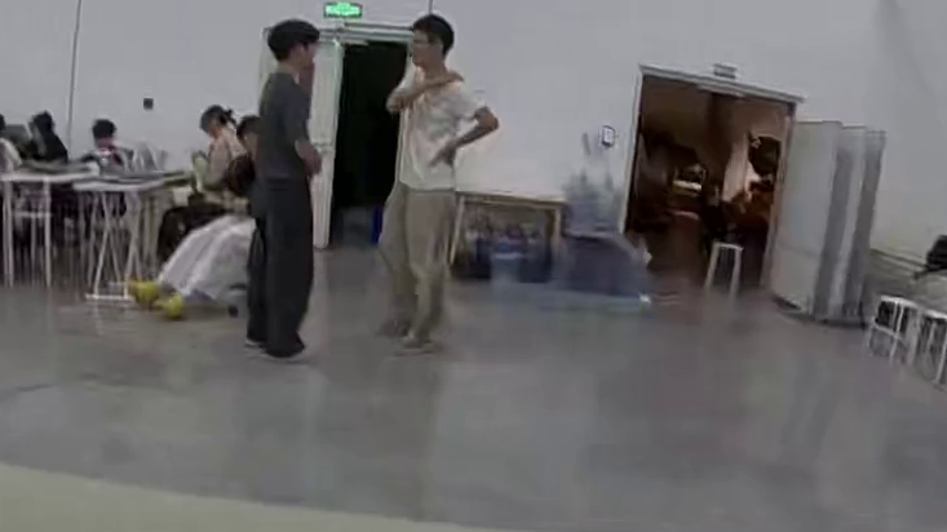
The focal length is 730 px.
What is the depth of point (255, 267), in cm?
345.8
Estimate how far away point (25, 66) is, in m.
5.985
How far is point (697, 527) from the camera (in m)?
2.382
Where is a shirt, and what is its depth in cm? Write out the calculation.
Position in the image: (438, 111)
Edges: (414, 189), (452, 74)
Size in the image = sqrt((452 - 414)^2 + (189 - 74)^2) = 121 px
Real size: about 62.2 cm
Distance = focal length * real size / size in the image = 730 * 62.2 / 121 = 375.3 cm
